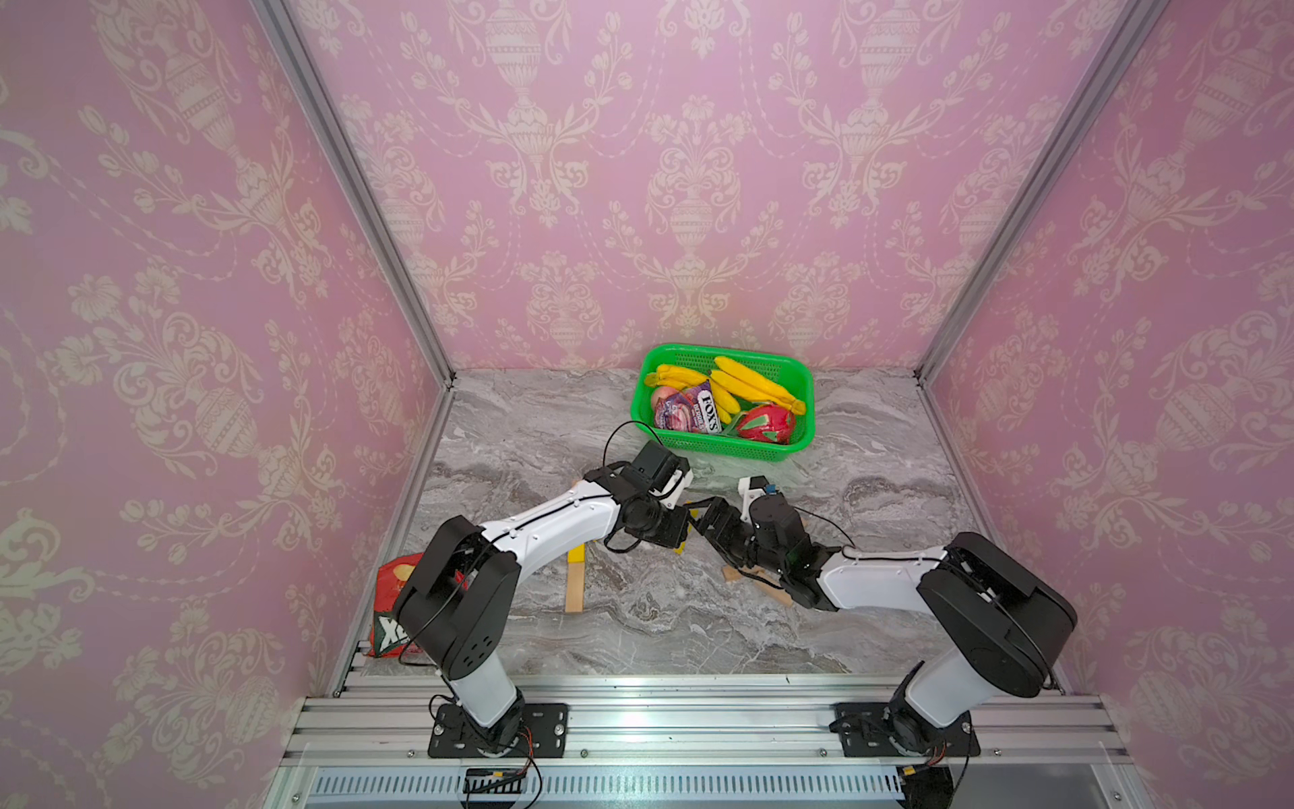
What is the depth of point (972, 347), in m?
1.093
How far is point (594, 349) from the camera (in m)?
1.205
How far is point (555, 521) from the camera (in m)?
0.552
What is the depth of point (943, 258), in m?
1.016
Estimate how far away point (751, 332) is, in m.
1.167
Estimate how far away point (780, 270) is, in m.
1.038
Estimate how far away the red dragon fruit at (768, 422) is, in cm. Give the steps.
Edge pixels: (740, 416), (795, 428)
True size ≈ 11.5 cm
Apparent size = √((795 − 740)² + (428 − 416)²) = 56 px
Focal length ≈ 500 px
Depth = focal length × true size / apparent size = 500 × 11.5 / 56 = 102.7 cm
